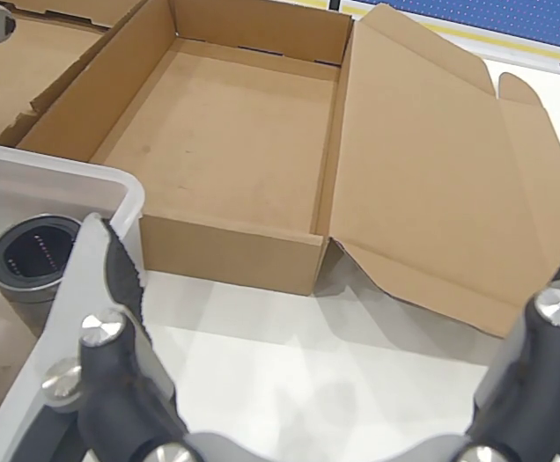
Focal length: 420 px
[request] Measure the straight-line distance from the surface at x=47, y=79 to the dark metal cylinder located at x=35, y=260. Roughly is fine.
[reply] The distance is about 10 inches.
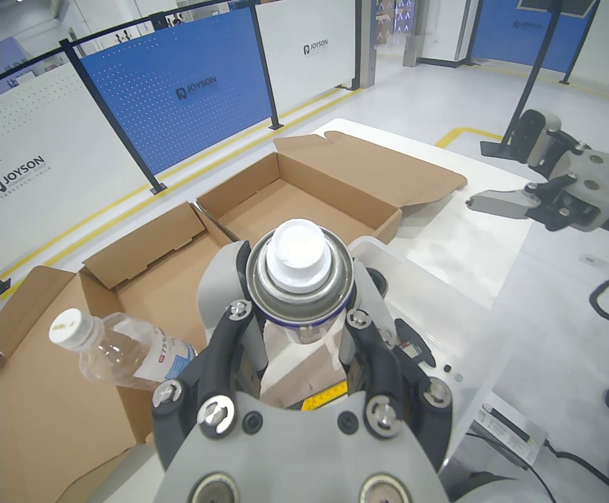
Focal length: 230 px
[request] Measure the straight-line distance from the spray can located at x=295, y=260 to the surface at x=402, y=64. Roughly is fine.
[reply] The distance is about 190 inches.
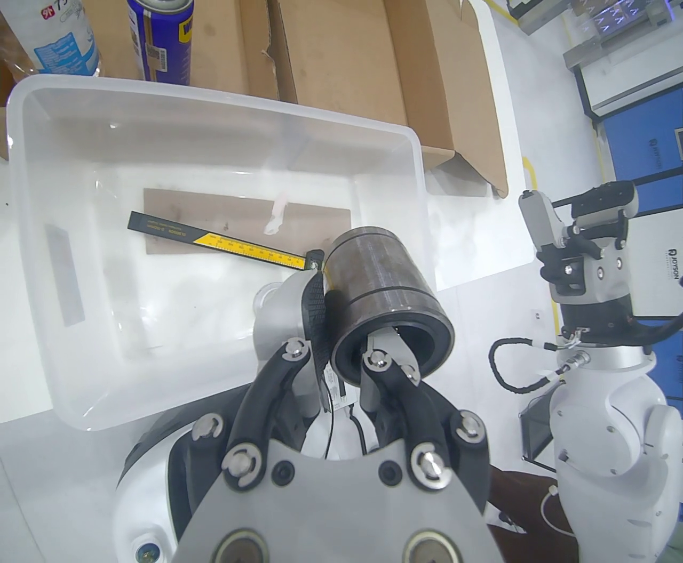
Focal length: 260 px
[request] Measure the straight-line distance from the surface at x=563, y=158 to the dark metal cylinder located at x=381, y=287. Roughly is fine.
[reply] The distance is about 140 inches.
